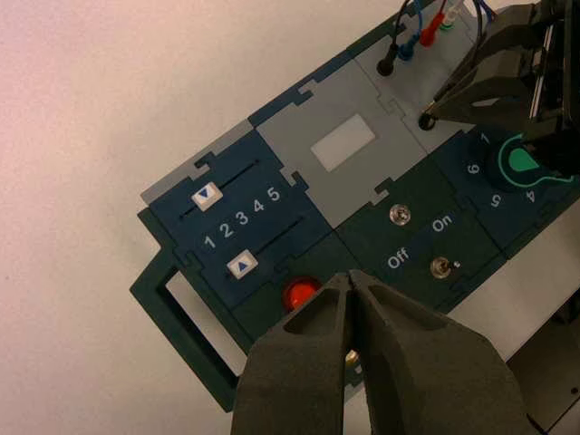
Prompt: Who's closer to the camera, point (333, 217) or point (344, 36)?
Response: point (333, 217)

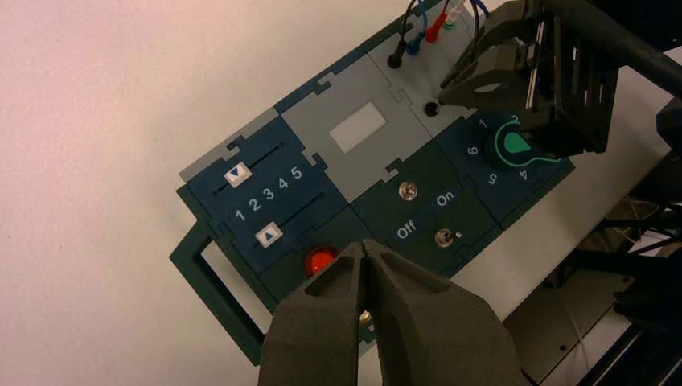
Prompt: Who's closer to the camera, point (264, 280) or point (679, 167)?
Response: point (264, 280)

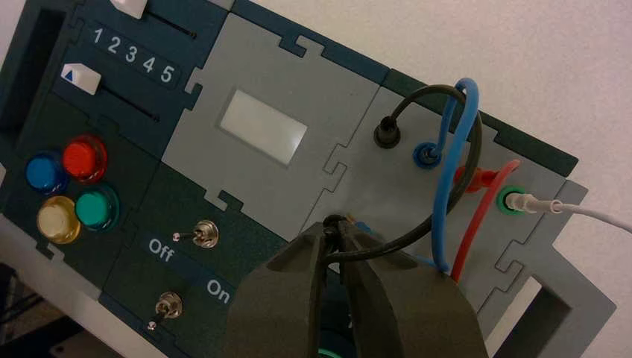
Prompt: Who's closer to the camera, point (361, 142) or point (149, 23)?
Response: point (361, 142)

